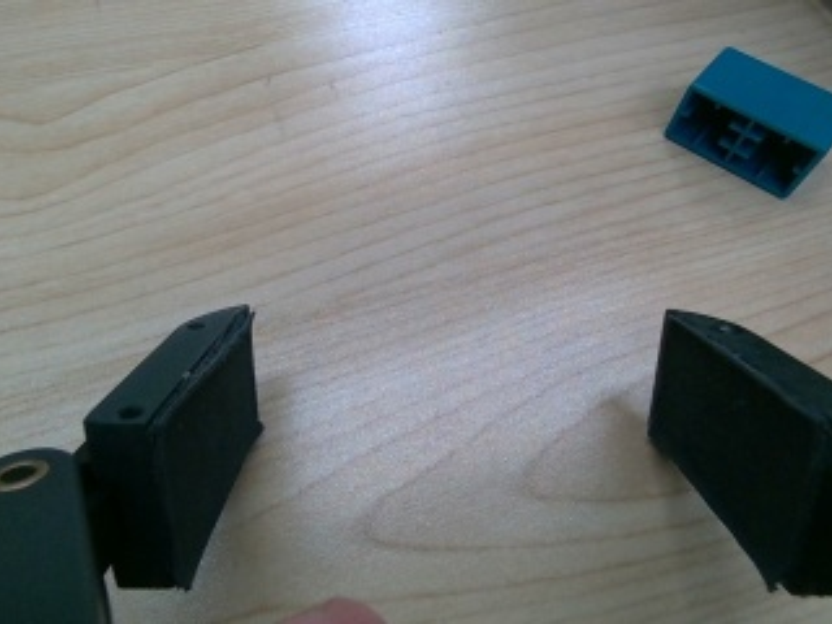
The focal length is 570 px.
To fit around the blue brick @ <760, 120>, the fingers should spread 3 cm.
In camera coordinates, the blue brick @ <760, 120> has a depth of 12 cm.
